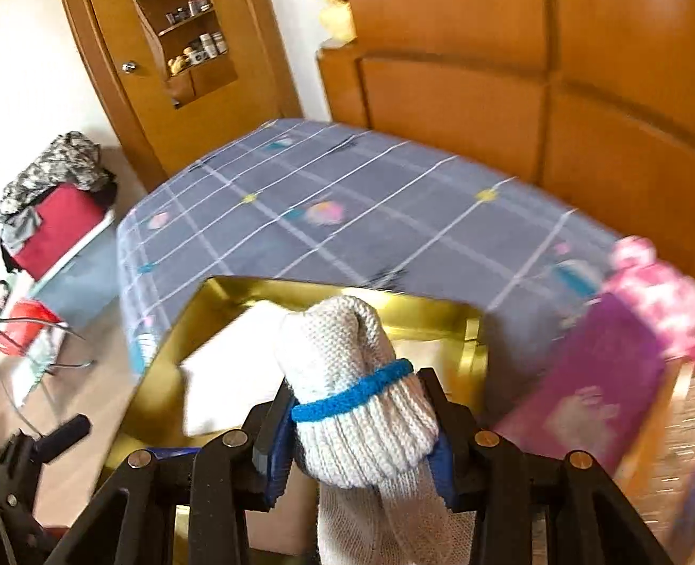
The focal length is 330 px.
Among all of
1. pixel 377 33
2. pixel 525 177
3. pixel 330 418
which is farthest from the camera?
pixel 377 33

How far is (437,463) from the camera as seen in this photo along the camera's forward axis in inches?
2.98

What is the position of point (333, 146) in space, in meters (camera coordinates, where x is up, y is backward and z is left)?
(0.254, -0.576, 0.028)

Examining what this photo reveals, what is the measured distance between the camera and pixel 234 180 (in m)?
0.578

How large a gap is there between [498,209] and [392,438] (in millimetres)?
353

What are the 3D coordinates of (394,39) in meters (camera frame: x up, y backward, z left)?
(0.401, -0.428, -0.072)

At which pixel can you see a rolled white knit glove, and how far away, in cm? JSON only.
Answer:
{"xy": [362, 396], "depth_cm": 8.6}

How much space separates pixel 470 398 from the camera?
0.204 meters

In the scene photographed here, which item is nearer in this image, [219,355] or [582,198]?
[219,355]

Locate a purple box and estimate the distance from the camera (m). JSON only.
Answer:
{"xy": [596, 396], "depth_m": 0.117}

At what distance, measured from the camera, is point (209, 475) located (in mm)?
62

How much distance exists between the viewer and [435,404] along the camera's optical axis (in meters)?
0.091

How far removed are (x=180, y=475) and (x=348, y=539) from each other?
0.070 meters

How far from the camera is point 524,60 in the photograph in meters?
0.289

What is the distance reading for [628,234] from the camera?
30.2cm

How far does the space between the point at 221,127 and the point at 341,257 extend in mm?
1614

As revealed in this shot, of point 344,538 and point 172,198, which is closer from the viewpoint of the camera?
point 344,538

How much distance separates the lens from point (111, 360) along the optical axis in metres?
1.065

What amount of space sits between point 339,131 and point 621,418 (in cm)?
65.5

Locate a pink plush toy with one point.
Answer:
(686, 311)
